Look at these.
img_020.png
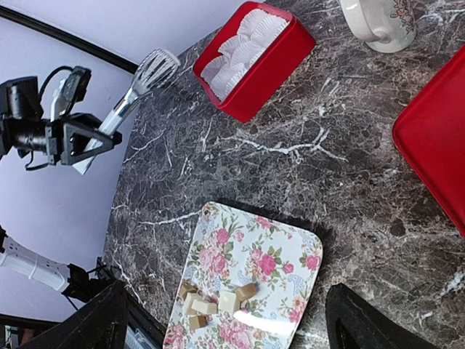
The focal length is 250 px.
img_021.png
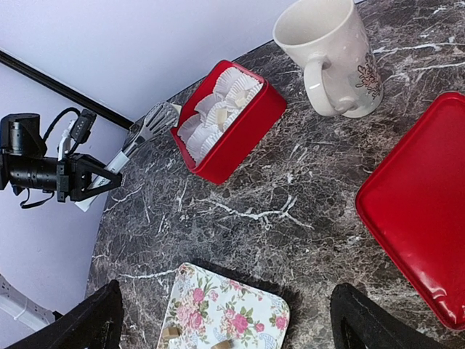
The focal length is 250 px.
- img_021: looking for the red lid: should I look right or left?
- right
